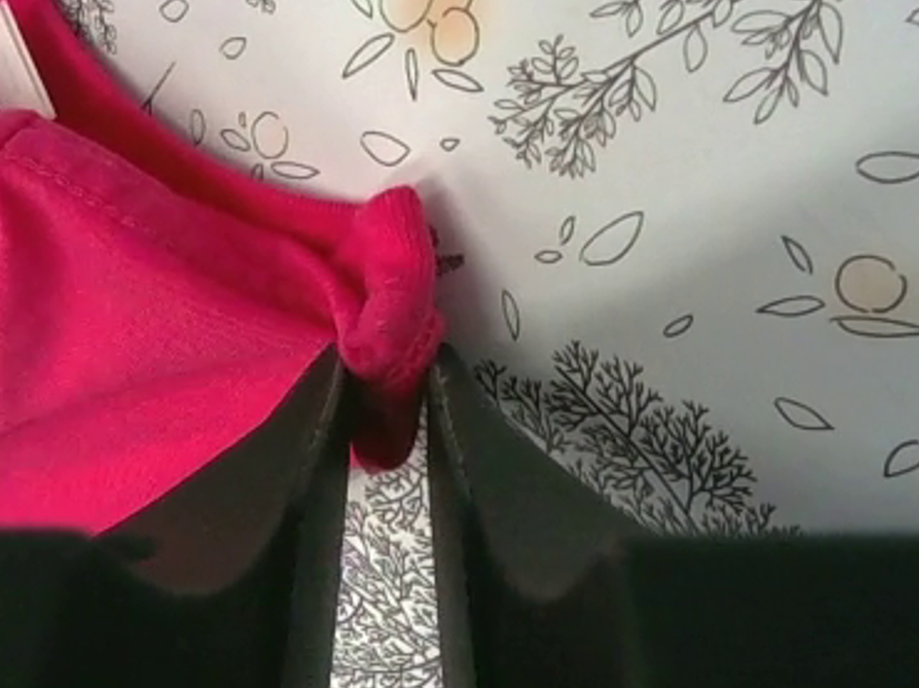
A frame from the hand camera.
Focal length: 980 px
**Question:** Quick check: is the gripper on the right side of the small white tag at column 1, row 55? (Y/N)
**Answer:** Y

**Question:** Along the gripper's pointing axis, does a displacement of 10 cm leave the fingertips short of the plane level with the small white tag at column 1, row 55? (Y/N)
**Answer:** N

